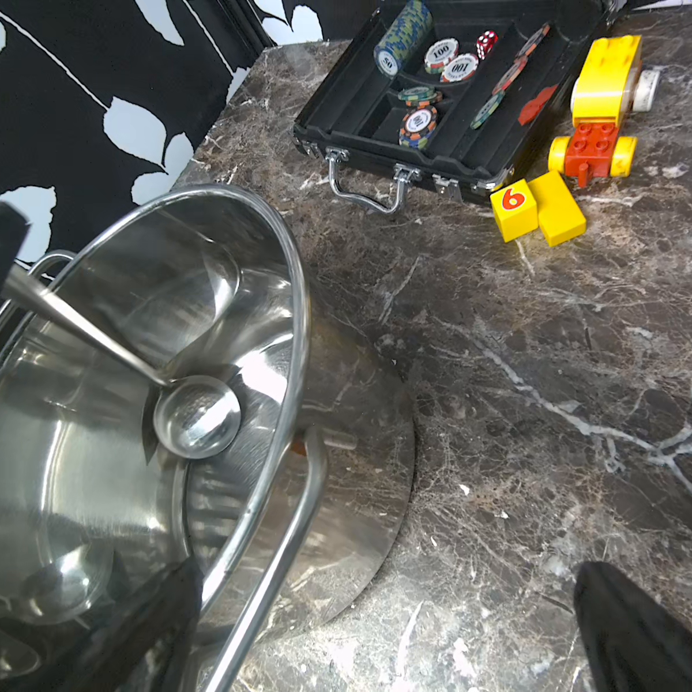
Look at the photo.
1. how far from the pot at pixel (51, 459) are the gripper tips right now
30.1 cm
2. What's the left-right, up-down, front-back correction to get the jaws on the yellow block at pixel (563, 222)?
right by 14.0 cm, up by 3.9 cm and forward by 25.6 cm
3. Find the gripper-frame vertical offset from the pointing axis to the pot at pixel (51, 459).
down by 9.8 cm
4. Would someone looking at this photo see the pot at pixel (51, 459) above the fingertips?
yes
